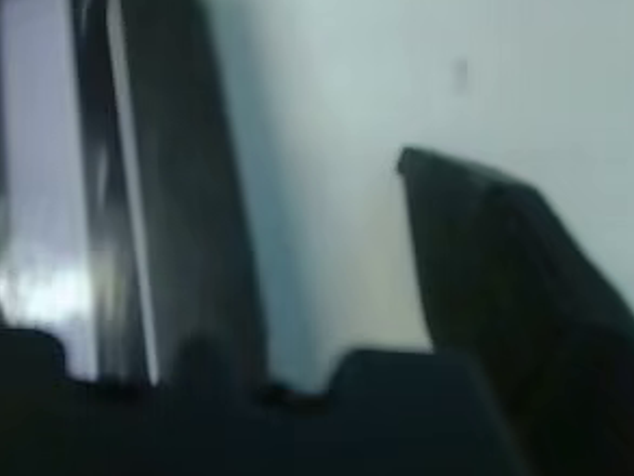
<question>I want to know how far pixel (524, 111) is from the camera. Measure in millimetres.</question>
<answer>~134 millimetres</answer>
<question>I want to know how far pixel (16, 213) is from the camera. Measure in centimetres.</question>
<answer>~9.0 centimetres</answer>
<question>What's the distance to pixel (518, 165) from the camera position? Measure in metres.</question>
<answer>~0.131 metres</answer>
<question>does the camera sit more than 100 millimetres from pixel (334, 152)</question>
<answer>yes</answer>
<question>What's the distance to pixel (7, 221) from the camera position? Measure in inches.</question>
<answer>~3.5 inches</answer>
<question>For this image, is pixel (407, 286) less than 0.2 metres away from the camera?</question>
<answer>yes</answer>
